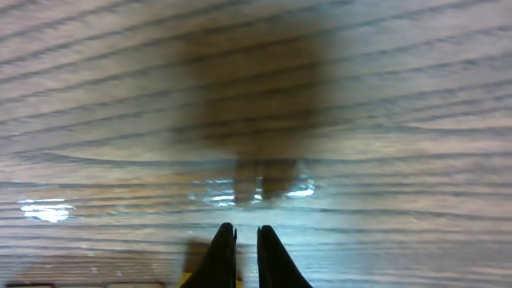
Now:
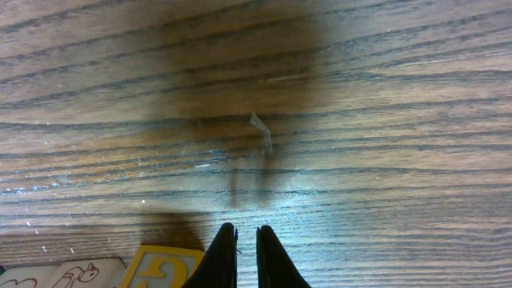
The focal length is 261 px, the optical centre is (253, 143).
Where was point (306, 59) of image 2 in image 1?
[351, 113]
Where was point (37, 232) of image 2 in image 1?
[90, 254]
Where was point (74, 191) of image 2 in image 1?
[129, 219]
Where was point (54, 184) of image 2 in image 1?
[113, 212]
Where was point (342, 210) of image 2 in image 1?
[378, 249]
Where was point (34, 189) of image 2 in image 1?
[94, 215]
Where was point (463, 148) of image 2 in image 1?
[500, 196]
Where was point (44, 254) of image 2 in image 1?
[93, 275]
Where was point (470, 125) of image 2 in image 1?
[507, 175]
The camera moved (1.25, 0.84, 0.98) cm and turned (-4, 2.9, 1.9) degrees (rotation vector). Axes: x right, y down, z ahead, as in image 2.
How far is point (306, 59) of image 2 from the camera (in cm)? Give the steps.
In image 1: (351, 113)
Lens distortion: small
Corrected for the turn = (351, 113) rotated by (4, -2.9, -1.9) degrees = (336, 92)
Disparity in y = 92 - 59 = 33 px
Pixels from centre = 92 - 143 = -51 px
Depth = (focal length * move down - pixels from centre * move ahead) / disparity = (261 * 0.84 - (-51) * 0.98) / 33 = (219.24 - (-49.98)) / 33 = 269.22 / 33 = 8.2 cm
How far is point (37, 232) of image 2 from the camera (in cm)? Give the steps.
In image 1: (90, 254)
Lens distortion: small
Corrected for the turn = (90, 254) rotated by (4, -2.9, -1.9) degrees = (79, 242)
Disparity in x = 79 - 37 = 42 px
Pixels from centre = 79 - 253 = -174 px
Depth = (focal length * move right - pixels from centre * move ahead) / disparity = (261 * 1.25 - (-174) * 0.98) / 42 = (326.25 - (-170.52)) / 42 = 496.77 / 42 = 11.8 cm
